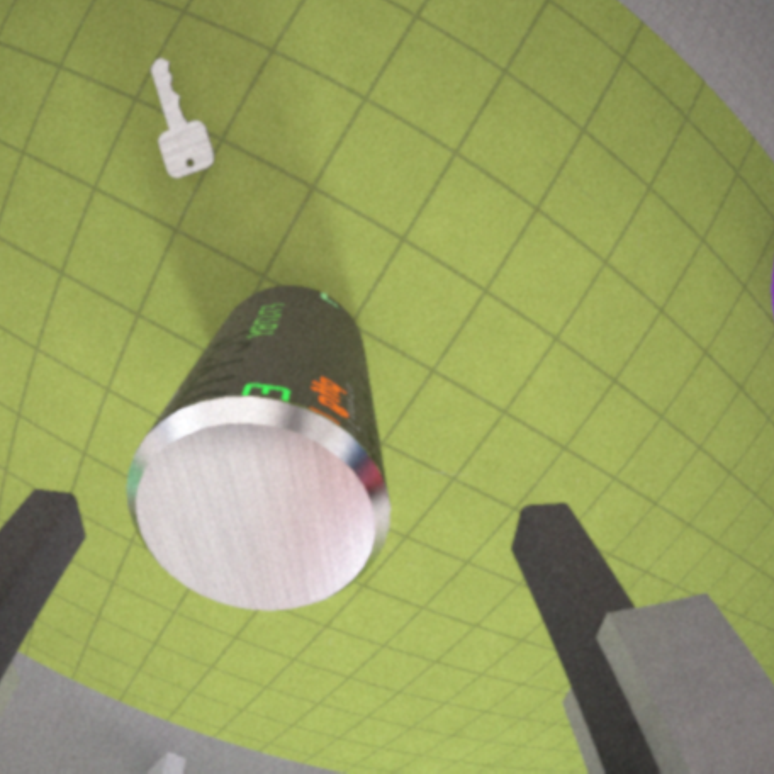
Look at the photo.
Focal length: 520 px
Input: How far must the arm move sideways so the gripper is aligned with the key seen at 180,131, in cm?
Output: 5.3 cm left
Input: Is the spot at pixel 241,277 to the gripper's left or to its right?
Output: Left
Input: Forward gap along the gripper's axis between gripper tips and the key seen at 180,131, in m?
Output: 0.116 m
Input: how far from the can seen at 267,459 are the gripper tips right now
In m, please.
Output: 0.021 m
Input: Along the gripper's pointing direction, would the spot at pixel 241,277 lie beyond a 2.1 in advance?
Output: Yes
